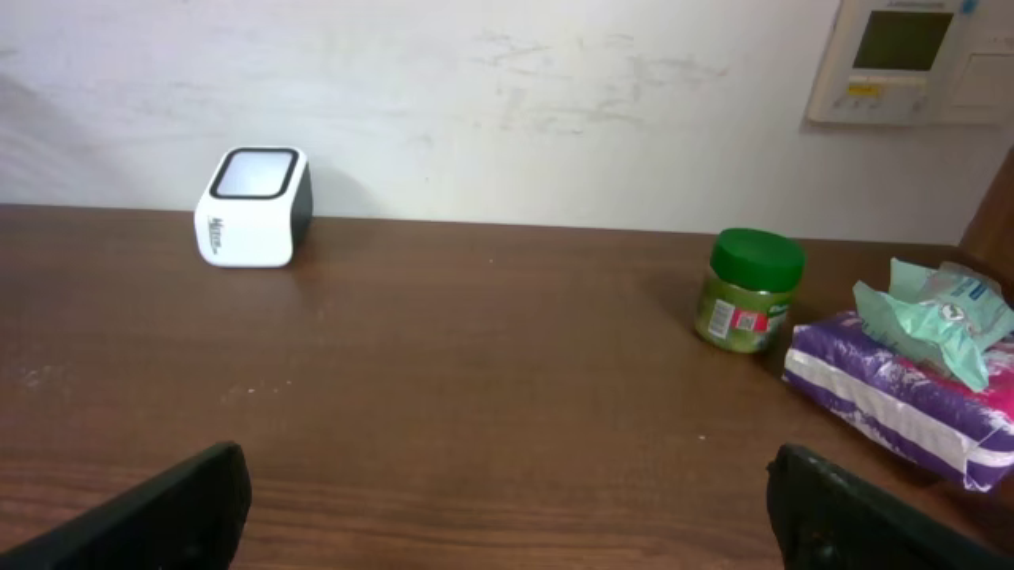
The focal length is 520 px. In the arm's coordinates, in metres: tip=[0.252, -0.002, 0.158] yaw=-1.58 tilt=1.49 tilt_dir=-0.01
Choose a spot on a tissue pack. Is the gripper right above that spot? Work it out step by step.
Tissue pack: pixel (911, 380)
Where the gripper would land: below the picture
Error right in the picture: about 0.247 m
Error up in the picture: about 0.173 m
Picture right, in the arm's axes = (cos(yaw), sin(yaw)) = (cos(-1.58), sin(-1.58)) = (-0.009, -1.000)
Picture up, in the arm's axes = (-sin(yaw), cos(yaw)) = (1.000, -0.009)
Move = error right * picture right + error up * picture up = 0.247 * (-0.009, -1.000) + 0.173 * (1.000, -0.009) = (0.171, -0.249) m
Target = tip + move = (0.252, -0.002) + (0.171, -0.249) = (0.423, -0.251) m
Length of the move = sqrt(0.171^2 + (-0.249)^2) = 0.302 m
Lined up (within 0.02 m)? 0.302 >= 0.02, so no
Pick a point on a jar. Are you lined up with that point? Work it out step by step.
Jar: pixel (748, 288)
Where the gripper would land: below the picture
Error right in the picture: about 0.187 m
Error up in the picture: about 0.270 m
Picture right, in the arm's axes = (cos(yaw), sin(yaw)) = (cos(-1.58), sin(-1.58)) = (-0.009, -1.000)
Picture up, in the arm's axes = (-sin(yaw), cos(yaw)) = (1.000, -0.009)
Move = error right * picture right + error up * picture up = 0.187 * (-0.009, -1.000) + 0.270 * (1.000, -0.009) = (0.268, -0.189) m
Target = tip + move = (0.252, -0.002) + (0.268, -0.189) = (0.520, -0.191) m
Length of the move = sqrt(0.268^2 + (-0.189)^2) = 0.328 m
Lined up (within 0.02 m)? 0.328 >= 0.02, so no
